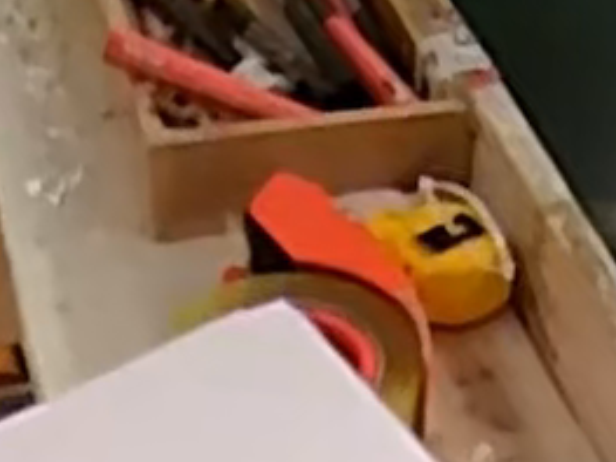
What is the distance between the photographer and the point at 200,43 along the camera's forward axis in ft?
3.350

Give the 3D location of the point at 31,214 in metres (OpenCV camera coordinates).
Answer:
(-0.141, -0.008, 0.900)

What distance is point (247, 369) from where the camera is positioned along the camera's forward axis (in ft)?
2.352

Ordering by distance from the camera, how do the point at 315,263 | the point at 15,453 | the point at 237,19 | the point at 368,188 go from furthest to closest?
1. the point at 237,19
2. the point at 368,188
3. the point at 315,263
4. the point at 15,453

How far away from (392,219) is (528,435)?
0.135 meters

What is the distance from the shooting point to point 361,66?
0.945 meters

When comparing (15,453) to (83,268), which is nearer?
(15,453)

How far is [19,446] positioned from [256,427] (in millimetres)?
94

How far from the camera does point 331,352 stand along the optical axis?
724 millimetres

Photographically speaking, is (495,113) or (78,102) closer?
(495,113)

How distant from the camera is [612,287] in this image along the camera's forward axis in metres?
0.759

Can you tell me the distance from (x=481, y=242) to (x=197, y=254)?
15.3 centimetres

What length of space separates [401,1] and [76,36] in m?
0.206

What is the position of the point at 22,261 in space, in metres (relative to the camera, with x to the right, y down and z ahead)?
(-0.140, 0.015, 0.863)

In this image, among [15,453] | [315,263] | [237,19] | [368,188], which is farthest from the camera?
[237,19]

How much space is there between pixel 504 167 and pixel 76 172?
0.257m

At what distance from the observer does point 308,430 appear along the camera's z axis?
2.253 ft

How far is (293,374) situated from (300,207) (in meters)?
0.121

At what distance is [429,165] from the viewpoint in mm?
889

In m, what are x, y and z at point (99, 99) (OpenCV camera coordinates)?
(-0.121, -0.077, 1.018)

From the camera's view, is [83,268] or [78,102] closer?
[83,268]

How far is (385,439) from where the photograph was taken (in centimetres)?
68.1

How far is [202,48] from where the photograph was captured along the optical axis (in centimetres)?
101.8
